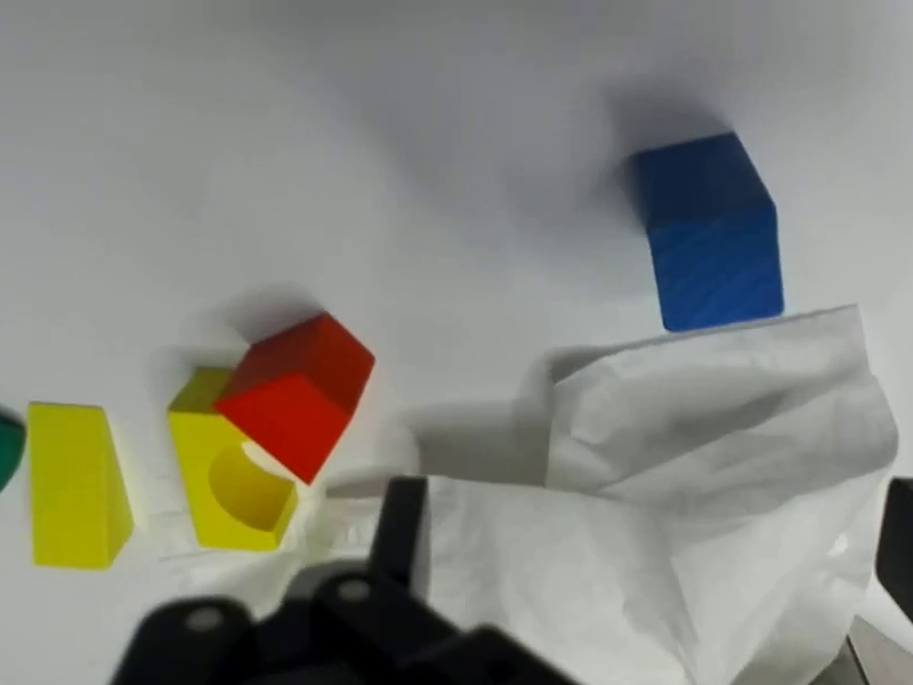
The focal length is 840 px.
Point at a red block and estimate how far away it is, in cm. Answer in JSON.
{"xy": [301, 388], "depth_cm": 24.9}
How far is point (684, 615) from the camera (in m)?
0.258
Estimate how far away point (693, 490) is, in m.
0.269
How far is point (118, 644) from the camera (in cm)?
38.2
